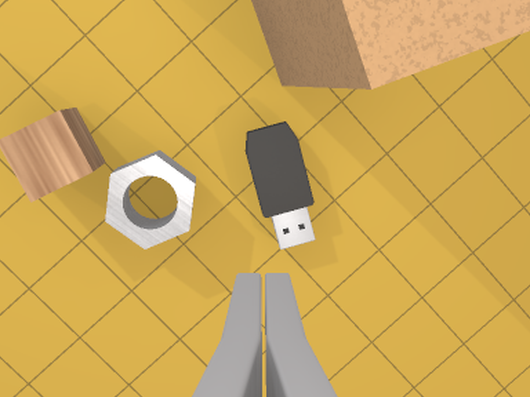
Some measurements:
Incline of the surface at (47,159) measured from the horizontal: 0°
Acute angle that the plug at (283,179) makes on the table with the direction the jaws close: 76°
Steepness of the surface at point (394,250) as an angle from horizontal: 0°
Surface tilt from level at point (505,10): 0°
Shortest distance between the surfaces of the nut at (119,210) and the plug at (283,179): 1.8 cm
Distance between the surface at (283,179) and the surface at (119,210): 5.2 cm
